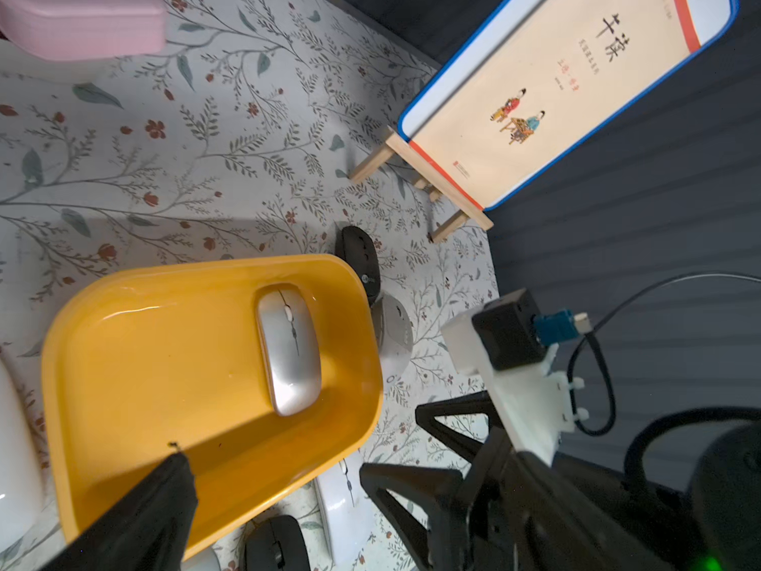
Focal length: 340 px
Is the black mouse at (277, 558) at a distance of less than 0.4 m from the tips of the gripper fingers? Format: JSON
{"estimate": true}
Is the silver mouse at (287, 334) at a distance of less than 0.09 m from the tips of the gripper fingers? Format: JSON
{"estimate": false}
